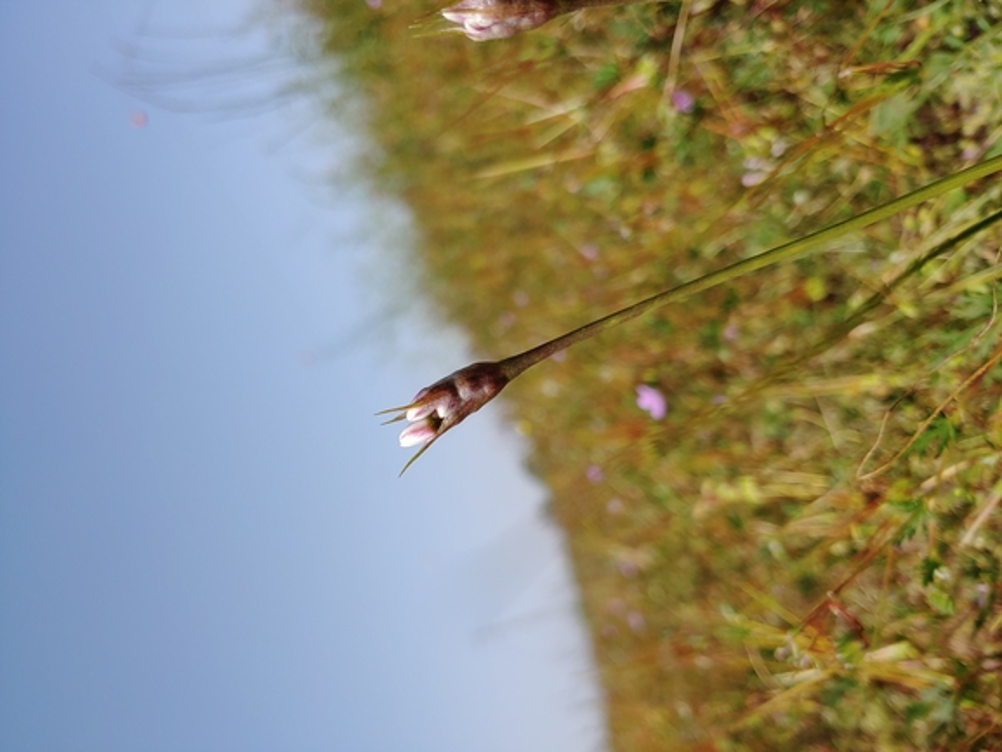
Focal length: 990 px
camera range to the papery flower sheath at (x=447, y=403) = 142 mm.
